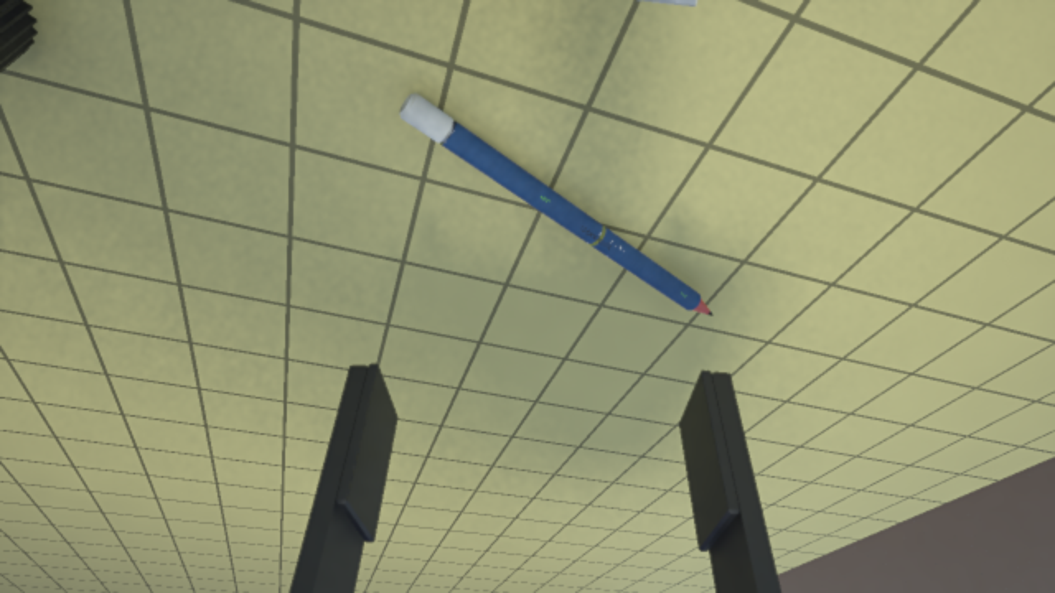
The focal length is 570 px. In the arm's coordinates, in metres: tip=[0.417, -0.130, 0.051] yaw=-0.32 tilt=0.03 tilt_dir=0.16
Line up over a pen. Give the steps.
Pen: pixel (544, 200)
Going straight down, the gripper lands at: (534, 192)
Gap right in the image ≈ 0.003 m
Gap up in the image ≈ -0.003 m
Image right, in the arm's axes = (cos(yaw), sin(yaw)) = (cos(-0.32), sin(-0.32)) = (0.949, -0.315)
Image up, in the arm's axes = (-sin(yaw), cos(yaw)) = (0.315, 0.949)
Move = gap right × image right + gap up × image up = 0.003 × (0.949, -0.315) + (-0.003) × (0.315, 0.949) = (0.002, -0.004) m
Target = tip + move = (0.417, -0.130) + (0.002, -0.004) = (0.419, -0.134) m
Distance to move = √(0.002² + (-0.004)²) = 0.004 m
Lined up before the move (within 0.02 m)? 0.004 < 0.02, so yes
